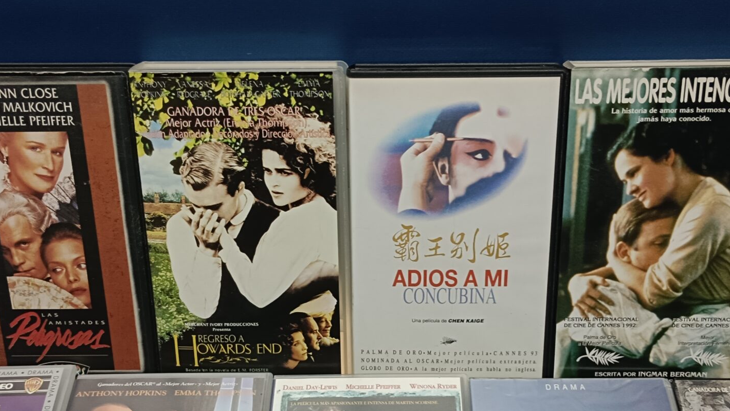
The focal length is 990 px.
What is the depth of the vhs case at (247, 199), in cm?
62.0
